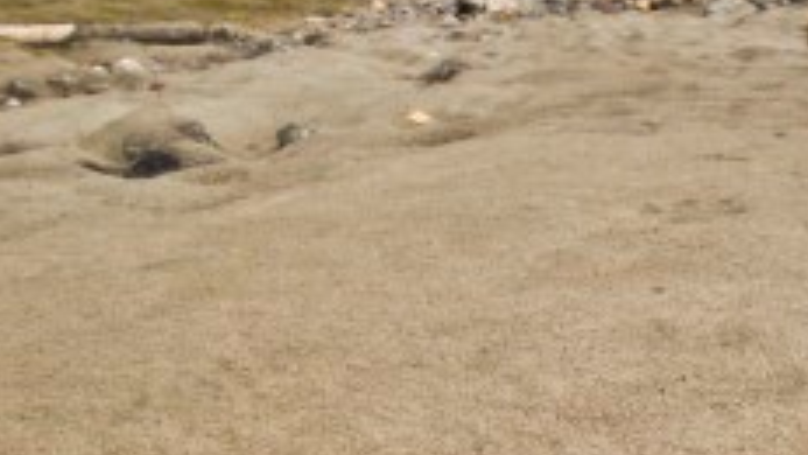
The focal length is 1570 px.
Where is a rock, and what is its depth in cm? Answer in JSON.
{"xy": [148, 145], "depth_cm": 158.5}
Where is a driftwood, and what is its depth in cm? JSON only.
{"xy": [117, 33], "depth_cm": 264.1}
